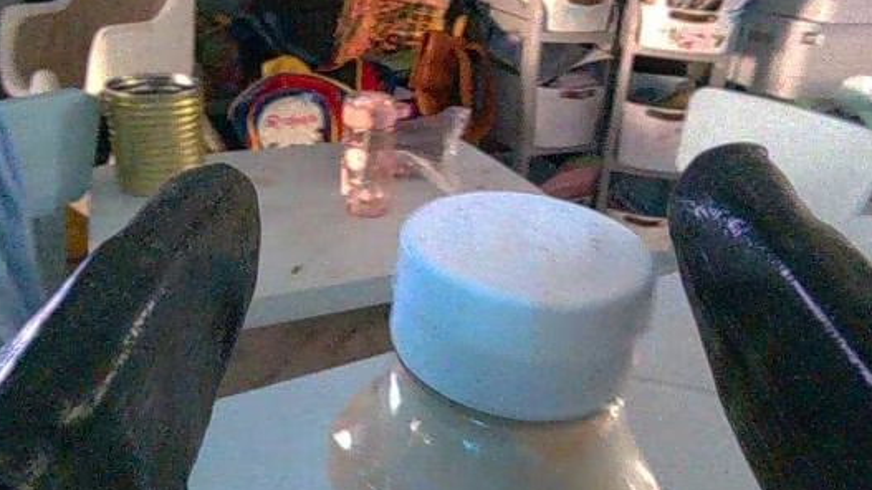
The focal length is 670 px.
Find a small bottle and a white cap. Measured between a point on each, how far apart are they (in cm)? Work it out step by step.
Small bottle: at (369, 115), depth ≈ 97.1 cm
White cap: at (520, 310), depth ≈ 7.6 cm
Difference in the image plane ≈ 13.7 cm
Depth difference = 97.1 - 7.6 = 89.5 cm
Straight-line distance = √(difference in the image plane² + depth difference²) = √(13.7² + 89.5²) = 90.5 cm
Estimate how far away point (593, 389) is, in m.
0.084
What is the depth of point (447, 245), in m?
0.082
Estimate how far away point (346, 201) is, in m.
1.023
